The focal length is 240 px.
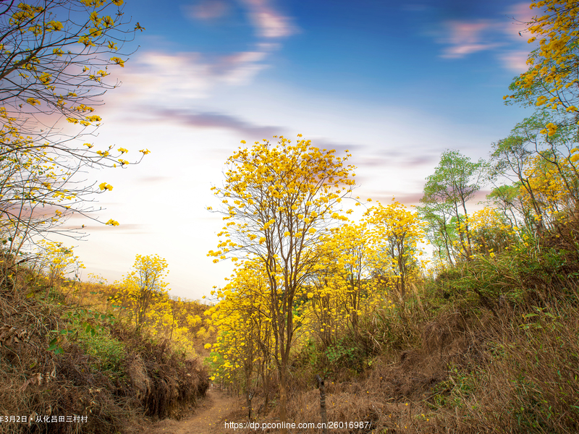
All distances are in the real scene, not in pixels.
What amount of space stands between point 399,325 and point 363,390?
2373mm

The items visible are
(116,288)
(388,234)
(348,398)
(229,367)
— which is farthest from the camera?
(116,288)

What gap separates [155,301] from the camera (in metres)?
14.3

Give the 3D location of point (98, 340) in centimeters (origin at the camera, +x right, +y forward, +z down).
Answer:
(-587, 758, 381)

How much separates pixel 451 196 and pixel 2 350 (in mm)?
24952

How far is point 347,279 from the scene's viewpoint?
10390mm

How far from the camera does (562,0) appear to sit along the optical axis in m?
3.43

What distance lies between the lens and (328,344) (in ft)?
31.2

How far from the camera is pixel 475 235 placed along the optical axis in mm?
10324

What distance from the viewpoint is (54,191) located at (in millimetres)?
3479

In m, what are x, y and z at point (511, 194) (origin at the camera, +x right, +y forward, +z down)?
(15.96, 16.95, -1.59)

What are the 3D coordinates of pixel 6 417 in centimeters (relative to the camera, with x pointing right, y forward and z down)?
(-400, 351, 284)

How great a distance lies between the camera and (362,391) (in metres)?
5.81

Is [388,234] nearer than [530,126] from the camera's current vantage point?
Yes

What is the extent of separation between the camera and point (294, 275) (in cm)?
632

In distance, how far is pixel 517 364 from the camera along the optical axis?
3.07m

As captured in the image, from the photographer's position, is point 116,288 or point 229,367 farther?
point 116,288

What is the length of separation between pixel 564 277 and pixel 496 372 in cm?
218

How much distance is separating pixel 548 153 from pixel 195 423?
54.2 feet

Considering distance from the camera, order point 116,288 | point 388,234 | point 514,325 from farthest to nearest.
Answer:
point 116,288, point 388,234, point 514,325

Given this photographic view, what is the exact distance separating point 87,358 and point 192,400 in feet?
29.4

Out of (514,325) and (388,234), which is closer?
(514,325)

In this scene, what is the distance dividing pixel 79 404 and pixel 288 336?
4738 mm
